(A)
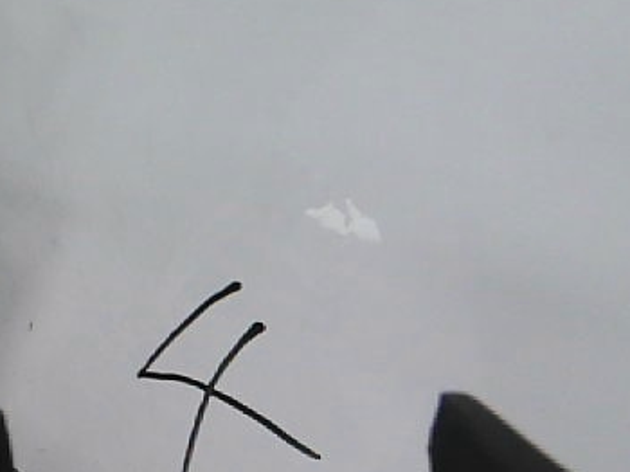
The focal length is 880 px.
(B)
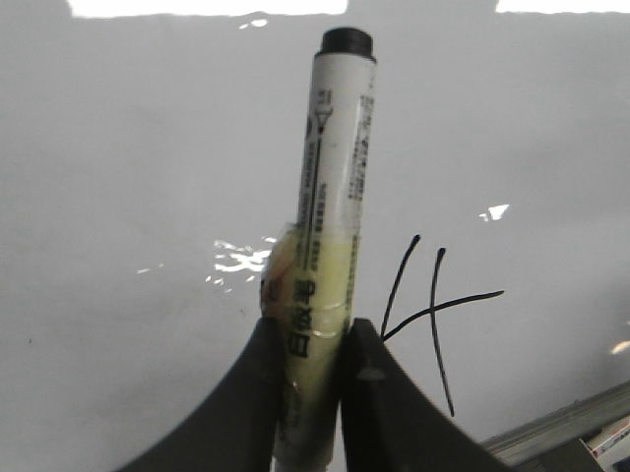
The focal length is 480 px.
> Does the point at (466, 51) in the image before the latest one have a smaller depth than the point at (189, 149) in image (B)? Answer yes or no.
No
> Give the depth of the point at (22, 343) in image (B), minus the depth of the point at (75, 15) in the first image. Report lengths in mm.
-199 millimetres
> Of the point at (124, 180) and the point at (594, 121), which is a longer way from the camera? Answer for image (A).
The point at (124, 180)
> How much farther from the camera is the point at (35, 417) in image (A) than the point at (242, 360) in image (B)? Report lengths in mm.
298 millimetres
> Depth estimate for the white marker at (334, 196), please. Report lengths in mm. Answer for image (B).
Approximately 108 millimetres
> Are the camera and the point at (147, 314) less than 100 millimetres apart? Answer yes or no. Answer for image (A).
No
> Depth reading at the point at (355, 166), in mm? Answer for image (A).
Approximately 304 millimetres
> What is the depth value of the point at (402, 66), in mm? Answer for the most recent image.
Approximately 261 millimetres
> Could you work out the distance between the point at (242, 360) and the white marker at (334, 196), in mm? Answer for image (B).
Approximately 40 millimetres
